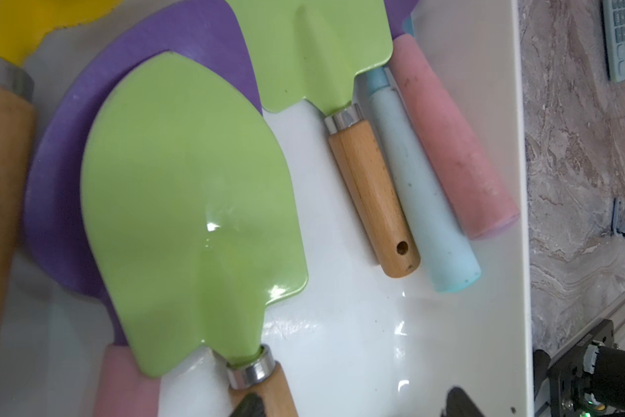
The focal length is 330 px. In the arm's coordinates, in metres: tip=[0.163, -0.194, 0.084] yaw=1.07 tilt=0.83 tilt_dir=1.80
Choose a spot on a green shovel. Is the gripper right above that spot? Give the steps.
Green shovel: pixel (192, 201)
Spot straight below the gripper: (277, 356)
Offset right in the picture ≈ -0.033 m
Offset up in the picture ≈ 0.056 m
Picture right, in the arm's axes = (cos(yaw), sin(yaw)) = (cos(1.07), sin(1.07)) = (0.480, 0.877)
Picture up, in the arm's axes = (-sin(yaw), cos(yaw)) = (-0.877, 0.480)
Move = offset right × picture right + offset up × picture up = -0.033 × (0.480, 0.877) + 0.056 × (-0.877, 0.480) = (-0.065, -0.002) m
Target = tip + move = (0.163, -0.194) + (-0.065, -0.002) = (0.098, -0.196) m
Length of the move = √((-0.065)² + (-0.002)²) = 0.065 m
Lined up (within 0.02 m)? 0.065 ≥ 0.02, so no
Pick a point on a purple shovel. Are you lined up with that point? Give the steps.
Purple shovel: pixel (64, 170)
Spot straight below the gripper: (277, 356)
Offset right in the picture ≈ -0.066 m
Offset up in the picture ≈ 0.063 m
Picture right, in the arm's axes = (cos(yaw), sin(yaw)) = (cos(1.07), sin(1.07)) = (0.480, 0.877)
Picture up, in the arm's axes = (-sin(yaw), cos(yaw)) = (-0.877, 0.480)
Move = offset right × picture right + offset up × picture up = -0.066 × (0.480, 0.877) + 0.063 × (-0.877, 0.480) = (-0.087, -0.028) m
Target = tip + move = (0.163, -0.194) + (-0.087, -0.028) = (0.076, -0.222) m
Length of the move = √((-0.087)² + (-0.028)²) = 0.091 m
Lined up (within 0.02 m)? 0.091 ≥ 0.02, so no
